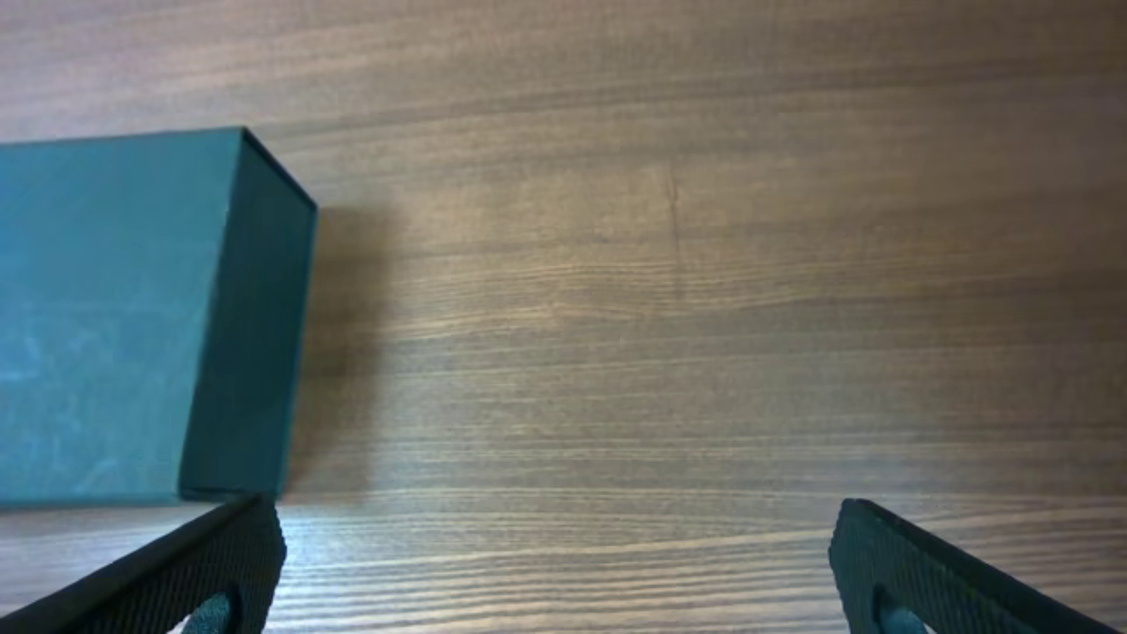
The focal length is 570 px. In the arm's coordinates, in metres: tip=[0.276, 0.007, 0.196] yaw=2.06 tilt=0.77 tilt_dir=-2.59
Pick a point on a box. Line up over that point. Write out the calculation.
Box: at (159, 222)
Spot straight below the gripper: (582, 519)
Gap right in the picture ≈ -0.202 m
Gap up in the picture ≈ 0.134 m
Picture right, in the arm's axes = (cos(yaw), sin(yaw)) = (cos(2.06), sin(2.06)) = (-0.470, 0.883)
Picture up, in the arm's axes = (-sin(yaw), cos(yaw)) = (-0.883, -0.470)
Move = gap right × picture right + gap up × picture up = -0.202 × (-0.470, 0.883) + 0.134 × (-0.883, -0.470) = (-0.023, -0.241) m
New position = tip + move = (0.276, 0.007) + (-0.023, -0.241) = (0.253, -0.234) m
Distance to move = √((-0.023)² + (-0.241)²) = 0.242 m
Lined up to begin with (within 0.02 m)? 0.242 ≥ 0.02, so no
